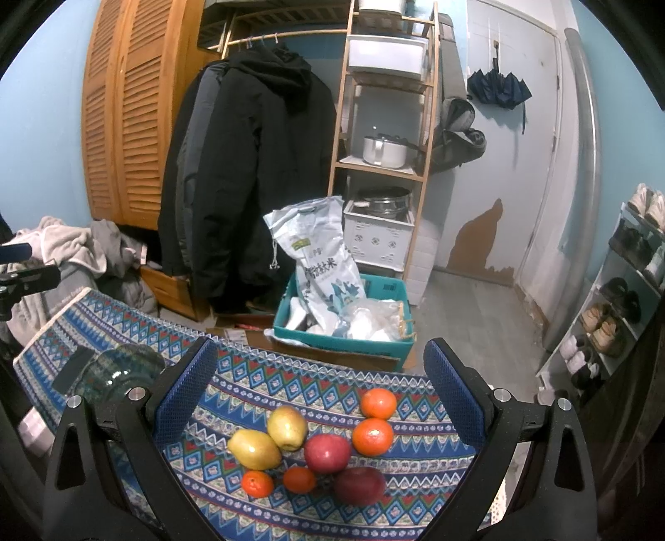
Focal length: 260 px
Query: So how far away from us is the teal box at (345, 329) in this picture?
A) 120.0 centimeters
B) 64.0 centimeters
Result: B
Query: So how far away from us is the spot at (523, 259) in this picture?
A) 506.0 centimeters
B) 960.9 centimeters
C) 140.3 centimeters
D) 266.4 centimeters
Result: C
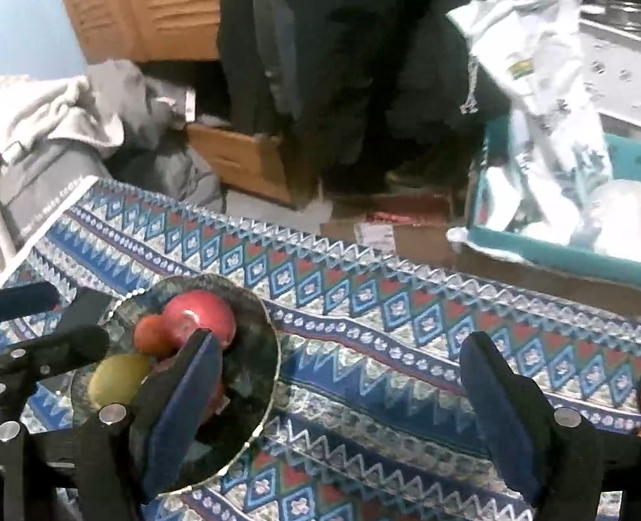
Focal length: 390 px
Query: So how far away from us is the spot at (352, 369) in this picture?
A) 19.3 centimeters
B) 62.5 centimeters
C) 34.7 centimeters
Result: C
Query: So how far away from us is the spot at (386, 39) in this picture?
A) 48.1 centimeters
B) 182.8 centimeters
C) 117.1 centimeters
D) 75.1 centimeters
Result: A
